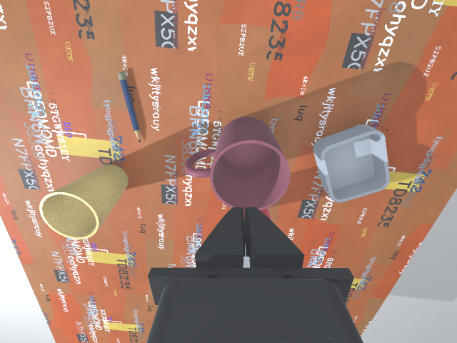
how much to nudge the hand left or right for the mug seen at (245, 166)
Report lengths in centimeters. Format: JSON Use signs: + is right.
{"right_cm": 1.1}
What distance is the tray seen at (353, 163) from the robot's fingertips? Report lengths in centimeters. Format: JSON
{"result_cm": 24.5}
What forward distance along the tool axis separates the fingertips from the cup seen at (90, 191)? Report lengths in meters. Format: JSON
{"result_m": 0.098}
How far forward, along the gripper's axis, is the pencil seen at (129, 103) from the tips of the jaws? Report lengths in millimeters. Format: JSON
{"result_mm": 174}
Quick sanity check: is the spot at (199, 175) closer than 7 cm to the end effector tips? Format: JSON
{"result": false}
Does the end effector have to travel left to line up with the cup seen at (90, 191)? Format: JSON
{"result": true}
